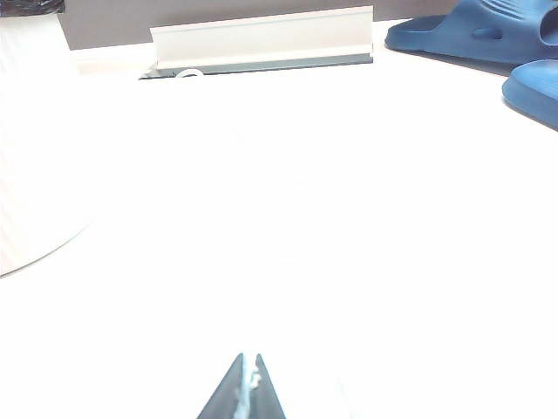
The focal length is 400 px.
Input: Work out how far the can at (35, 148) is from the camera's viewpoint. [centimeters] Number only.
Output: 28.2
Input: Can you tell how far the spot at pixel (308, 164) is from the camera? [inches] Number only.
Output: 14.7
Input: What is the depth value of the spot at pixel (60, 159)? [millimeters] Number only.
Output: 302
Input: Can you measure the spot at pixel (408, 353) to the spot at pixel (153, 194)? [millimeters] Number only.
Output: 259
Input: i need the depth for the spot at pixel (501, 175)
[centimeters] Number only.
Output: 32.4
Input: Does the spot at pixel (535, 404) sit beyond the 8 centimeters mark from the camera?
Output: yep
